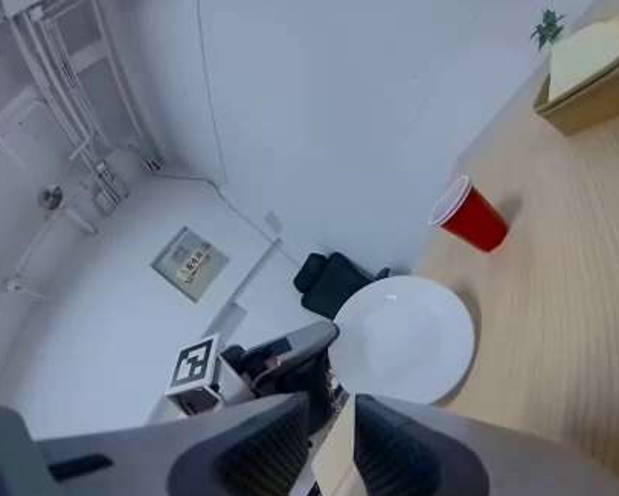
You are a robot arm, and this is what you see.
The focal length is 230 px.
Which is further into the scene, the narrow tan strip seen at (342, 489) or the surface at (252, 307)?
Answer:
The surface at (252, 307)
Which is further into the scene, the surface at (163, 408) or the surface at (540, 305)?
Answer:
The surface at (163, 408)
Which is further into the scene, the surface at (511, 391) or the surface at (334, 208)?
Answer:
The surface at (334, 208)
